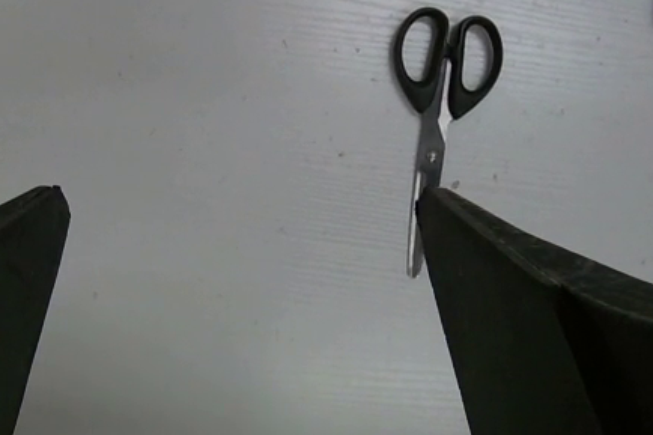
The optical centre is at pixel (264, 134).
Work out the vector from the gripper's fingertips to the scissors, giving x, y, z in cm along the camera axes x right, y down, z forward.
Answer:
(10.8, -4.3, 19.4)
